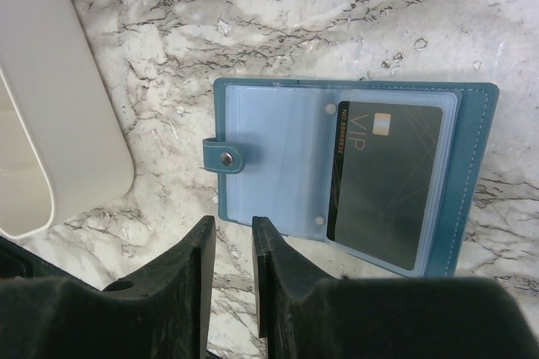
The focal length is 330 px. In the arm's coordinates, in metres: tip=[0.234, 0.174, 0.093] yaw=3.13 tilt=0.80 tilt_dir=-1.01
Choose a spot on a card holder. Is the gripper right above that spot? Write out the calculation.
Card holder: at (267, 153)
Going straight down, the gripper lands at: (290, 187)
Offset right in the image ≈ -0.015 m
Offset up in the image ≈ 0.022 m
Image right, in the arm's axes = (cos(yaw), sin(yaw)) = (cos(3.13), sin(3.13)) = (-1.000, 0.012)
Image up, in the arm's axes = (-sin(yaw), cos(yaw)) = (-0.012, -1.000)
Move = offset right × image right + offset up × image up = -0.015 × (-1.000, 0.012) + 0.022 × (-0.012, -1.000) = (0.015, -0.022) m
Goal = tip + move = (0.234, 0.174) + (0.015, -0.022) = (0.249, 0.152) m
Distance to move = √(0.015² + (-0.022)²) = 0.027 m
Lined up (within 0.02 m)? 0.027 ≥ 0.02, so no
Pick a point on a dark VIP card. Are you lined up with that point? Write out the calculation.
Dark VIP card: at (386, 137)
Going straight down, the gripper lands at: (290, 187)
Offset right in the image ≈ 0.056 m
Offset up in the image ≈ 0.036 m
Image right, in the arm's axes = (cos(yaw), sin(yaw)) = (cos(3.13), sin(3.13)) = (-1.000, 0.012)
Image up, in the arm's axes = (-sin(yaw), cos(yaw)) = (-0.012, -1.000)
Move = offset right × image right + offset up × image up = 0.056 × (-1.000, 0.012) + 0.036 × (-0.012, -1.000) = (-0.056, -0.035) m
Goal = tip + move = (0.234, 0.174) + (-0.056, -0.035) = (0.178, 0.139) m
Distance to move = √((-0.056)² + (-0.035)²) = 0.066 m
Lined up (within 0.02 m)? 0.066 ≥ 0.02, so no
